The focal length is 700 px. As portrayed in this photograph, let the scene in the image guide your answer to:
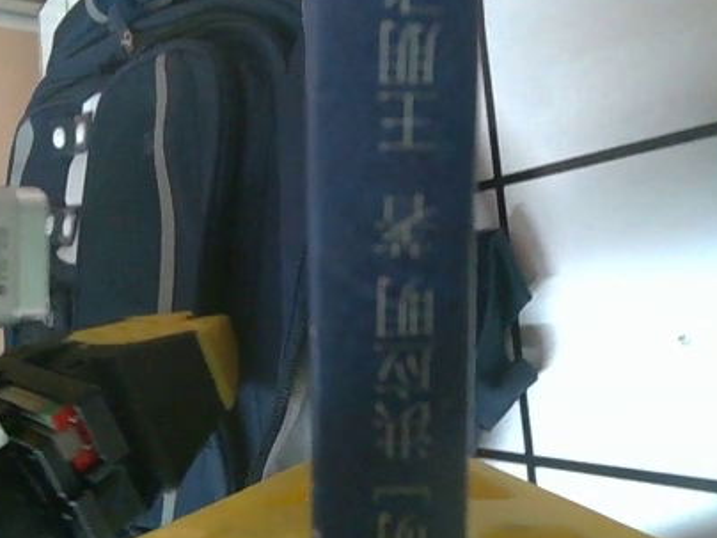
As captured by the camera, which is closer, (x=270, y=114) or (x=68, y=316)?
(x=270, y=114)

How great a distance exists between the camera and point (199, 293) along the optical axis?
311 mm

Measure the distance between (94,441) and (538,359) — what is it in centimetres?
14.5

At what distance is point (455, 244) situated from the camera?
0.047m

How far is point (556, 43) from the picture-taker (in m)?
0.231

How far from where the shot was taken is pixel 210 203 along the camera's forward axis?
0.305 m

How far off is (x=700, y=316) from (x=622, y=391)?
35mm

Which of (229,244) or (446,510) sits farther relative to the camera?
(229,244)

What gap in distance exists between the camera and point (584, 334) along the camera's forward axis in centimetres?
22.9

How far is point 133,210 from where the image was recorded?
1.171 ft

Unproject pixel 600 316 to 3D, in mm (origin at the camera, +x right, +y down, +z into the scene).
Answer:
(78, 15, 224)

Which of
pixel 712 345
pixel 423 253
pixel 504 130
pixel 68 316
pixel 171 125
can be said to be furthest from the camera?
pixel 68 316

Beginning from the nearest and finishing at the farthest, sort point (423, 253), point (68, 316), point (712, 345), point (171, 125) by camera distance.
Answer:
point (423, 253)
point (712, 345)
point (171, 125)
point (68, 316)

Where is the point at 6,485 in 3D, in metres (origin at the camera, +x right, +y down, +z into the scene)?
(-0.104, 0.063, 0.209)

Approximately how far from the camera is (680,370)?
203mm

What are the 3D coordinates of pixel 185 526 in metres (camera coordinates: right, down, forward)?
(-0.018, 0.026, 0.073)

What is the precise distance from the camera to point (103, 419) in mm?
209

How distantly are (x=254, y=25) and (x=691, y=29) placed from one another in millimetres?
185

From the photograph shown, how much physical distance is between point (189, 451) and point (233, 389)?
0.112ft

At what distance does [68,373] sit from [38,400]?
0.065 feet

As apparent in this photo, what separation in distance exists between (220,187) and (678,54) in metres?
0.187

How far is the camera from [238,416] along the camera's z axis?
311 mm

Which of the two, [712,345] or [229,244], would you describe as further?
[229,244]
